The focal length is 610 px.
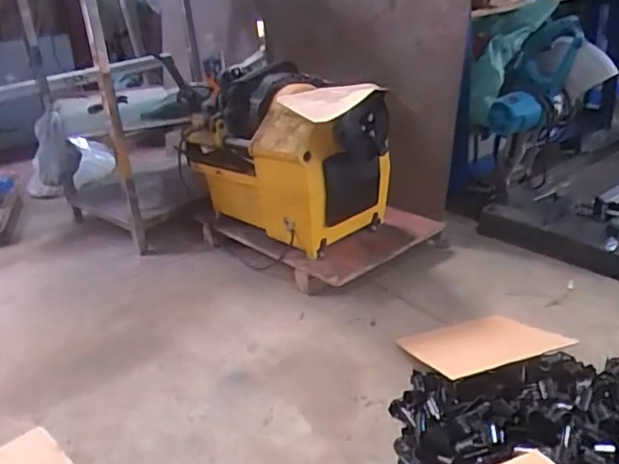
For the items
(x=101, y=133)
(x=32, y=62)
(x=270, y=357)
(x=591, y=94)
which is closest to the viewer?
(x=270, y=357)

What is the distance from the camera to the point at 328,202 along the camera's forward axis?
160.3cm

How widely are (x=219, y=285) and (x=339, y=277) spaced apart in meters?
0.367

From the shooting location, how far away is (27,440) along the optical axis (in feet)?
3.093

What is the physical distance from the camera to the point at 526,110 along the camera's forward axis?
5.216ft

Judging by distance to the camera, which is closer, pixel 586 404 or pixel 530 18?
pixel 586 404

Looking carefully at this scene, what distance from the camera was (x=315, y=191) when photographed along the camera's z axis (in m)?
1.497

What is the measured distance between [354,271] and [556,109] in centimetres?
72.7

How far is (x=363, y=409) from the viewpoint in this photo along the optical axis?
1176 millimetres

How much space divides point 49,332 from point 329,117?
35.16 inches

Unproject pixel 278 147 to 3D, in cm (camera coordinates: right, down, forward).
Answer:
(-7.5, -20.7, 149.1)

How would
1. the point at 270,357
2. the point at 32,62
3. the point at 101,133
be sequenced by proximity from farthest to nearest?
1. the point at 32,62
2. the point at 101,133
3. the point at 270,357

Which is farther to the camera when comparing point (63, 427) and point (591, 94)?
point (591, 94)

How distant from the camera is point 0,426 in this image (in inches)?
48.20

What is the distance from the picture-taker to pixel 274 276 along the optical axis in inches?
66.49

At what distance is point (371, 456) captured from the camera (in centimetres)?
106.6

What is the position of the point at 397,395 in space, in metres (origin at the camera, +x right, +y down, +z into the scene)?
(0.171, 0.319, 1.185)

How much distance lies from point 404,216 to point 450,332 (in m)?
0.465

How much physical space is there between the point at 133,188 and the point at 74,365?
2.338ft

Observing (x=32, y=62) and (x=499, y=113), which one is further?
(x=32, y=62)

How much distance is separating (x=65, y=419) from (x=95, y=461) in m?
0.159

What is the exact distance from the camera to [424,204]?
5.982ft

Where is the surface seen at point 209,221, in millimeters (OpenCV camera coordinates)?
(-304, -31, 1861)
